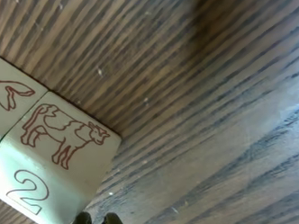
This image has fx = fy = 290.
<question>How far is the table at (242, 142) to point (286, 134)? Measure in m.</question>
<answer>Around 0.01 m</answer>
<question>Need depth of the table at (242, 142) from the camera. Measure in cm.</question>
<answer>Around 9 cm</answer>
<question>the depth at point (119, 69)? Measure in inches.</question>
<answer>Around 4 in</answer>
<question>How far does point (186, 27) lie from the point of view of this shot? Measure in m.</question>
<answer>Around 0.08 m</answer>
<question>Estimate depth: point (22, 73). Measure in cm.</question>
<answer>Around 10 cm</answer>
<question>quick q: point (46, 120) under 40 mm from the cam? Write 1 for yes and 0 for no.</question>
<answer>0</answer>
